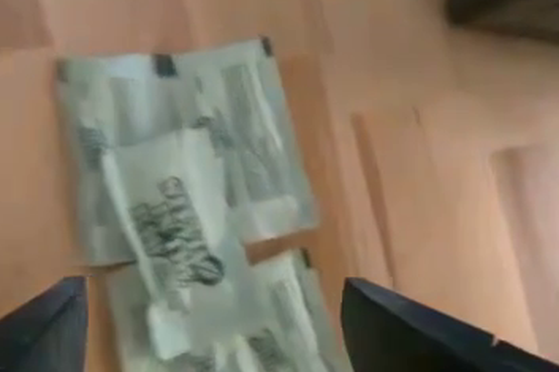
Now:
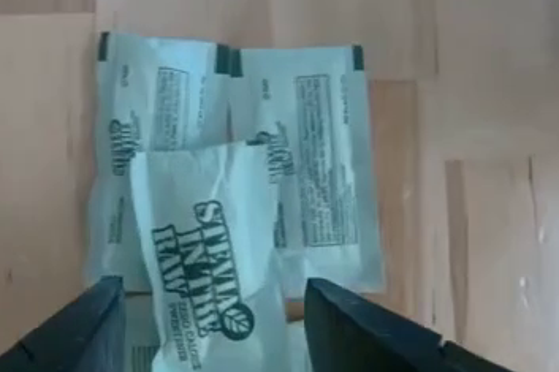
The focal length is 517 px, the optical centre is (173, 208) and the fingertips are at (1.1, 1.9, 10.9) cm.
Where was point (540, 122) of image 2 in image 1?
[417, 74]
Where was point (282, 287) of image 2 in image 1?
[239, 237]
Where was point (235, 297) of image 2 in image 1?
[204, 251]
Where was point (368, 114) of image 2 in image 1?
[282, 90]
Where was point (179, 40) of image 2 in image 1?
[123, 56]
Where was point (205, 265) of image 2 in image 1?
[175, 229]
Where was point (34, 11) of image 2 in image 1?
[0, 52]
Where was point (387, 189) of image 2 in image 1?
[308, 146]
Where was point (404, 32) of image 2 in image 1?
[298, 20]
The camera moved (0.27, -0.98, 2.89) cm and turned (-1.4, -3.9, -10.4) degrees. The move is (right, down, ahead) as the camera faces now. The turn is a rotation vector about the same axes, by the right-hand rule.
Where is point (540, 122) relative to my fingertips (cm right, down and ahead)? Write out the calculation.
In image 1: (417, 74)
Lens distortion: small
With the camera's turn undone = (417, 74) rotated by (1.4, 3.9, 10.4) degrees = (486, 107)
Parallax in x = 486 - 540 = -54 px
Pixels from centre = 486 - 173 = 313 px
Depth = (focal length · move right - pixels from centre · move ahead) / parallax = (517 · 0.27 - 313 · 2.89) / (-54) = (139.59 - 904.57) / (-54) = -764.98 / (-54) = 14.2 cm
Right of the camera = (x - centre x) · depth / focal length = (540 - 173) · 14.2 / 517 = 10.1 cm
Down from the camera = (y - centre y) · depth / focal length = (122 - 208) · 14.2 / 517 = -2.4 cm
Offset = (right, down, depth) - fingertips = (10.1, -2.4, 14.2) - (1.1, 1.9, 10.9) = (9.0, -4.3, 3.3) cm
If I closed now, would that point be between the fingertips? no
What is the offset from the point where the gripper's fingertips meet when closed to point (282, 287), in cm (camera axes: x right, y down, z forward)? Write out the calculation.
In image 1: (239, 237)
Lens distortion: small
With the camera's turn undone = (239, 237) rotated by (1.4, 3.9, 10.4) degrees = (270, 239)
Parallax in y = 239 - 287 = -48 px
Pixels from centre = 239 - 208 = 31 px
Depth = (focal length · move down - pixels from centre · move ahead) / parallax = (517 · (-0.98) - 31 · 2.89) / (-48) = (-506.66 - 89.59) / (-48) = -596.25 / (-48) = 12.4 cm
Right of the camera = (x - centre x) · depth / focal length = (282 - 173) · 12.4 / 517 = 2.6 cm
Down from the camera = (y - centre y) · depth / focal length = (287 - 208) · 12.4 / 517 = 1.9 cm
Offset = (right, down, depth) - fingertips = (2.6, 1.9, 12.4) - (1.1, 1.9, 10.9) = (1.5, 0.0, 1.5) cm
If I closed now, would that point be between the fingertips? maybe
